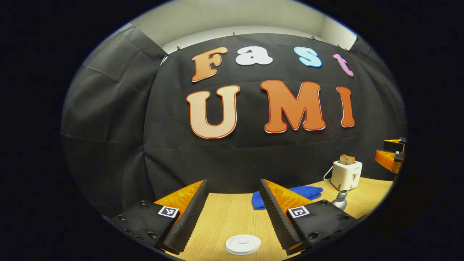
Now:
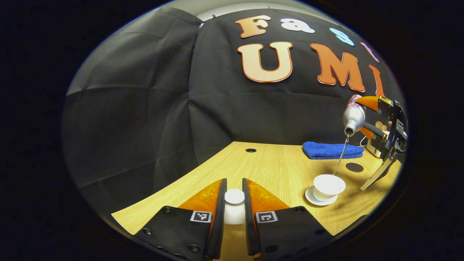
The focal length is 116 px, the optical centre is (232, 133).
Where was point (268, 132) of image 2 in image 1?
[217, 185]
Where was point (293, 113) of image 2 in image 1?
[239, 166]
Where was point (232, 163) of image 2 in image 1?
hidden
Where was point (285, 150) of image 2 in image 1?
[234, 200]
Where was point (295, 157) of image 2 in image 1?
[240, 207]
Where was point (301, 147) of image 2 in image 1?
[251, 196]
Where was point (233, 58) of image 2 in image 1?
[183, 109]
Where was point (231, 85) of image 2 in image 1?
[179, 139]
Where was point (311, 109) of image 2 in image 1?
[259, 160]
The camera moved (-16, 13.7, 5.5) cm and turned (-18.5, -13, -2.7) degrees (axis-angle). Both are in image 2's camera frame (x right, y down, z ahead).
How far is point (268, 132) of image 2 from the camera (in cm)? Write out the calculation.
In image 1: (217, 185)
Lens distortion: too large to triangulate
Estimated depth ≈ 65.0 cm
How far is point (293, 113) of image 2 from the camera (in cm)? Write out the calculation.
In image 1: (239, 166)
Lens distortion: too large to triangulate
Estimated depth ≈ 56.3 cm
